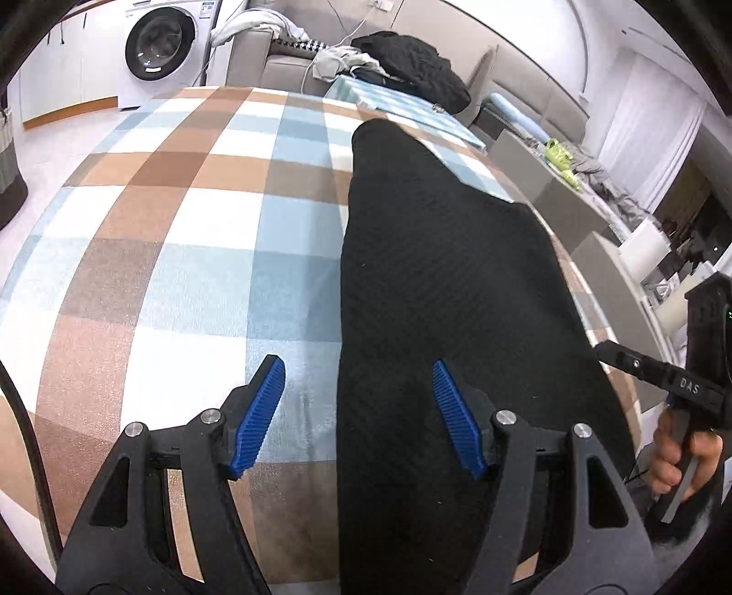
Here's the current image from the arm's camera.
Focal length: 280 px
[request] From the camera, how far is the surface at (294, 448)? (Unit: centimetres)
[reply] 12.7 cm.
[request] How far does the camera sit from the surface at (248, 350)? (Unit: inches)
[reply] 6.0 in.
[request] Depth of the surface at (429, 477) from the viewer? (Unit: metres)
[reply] 0.113 m.
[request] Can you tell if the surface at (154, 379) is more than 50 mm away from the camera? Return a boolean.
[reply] True
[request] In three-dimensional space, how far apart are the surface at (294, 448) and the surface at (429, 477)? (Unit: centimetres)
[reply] 7.0 cm.
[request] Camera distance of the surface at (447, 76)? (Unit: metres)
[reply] 1.376 m.
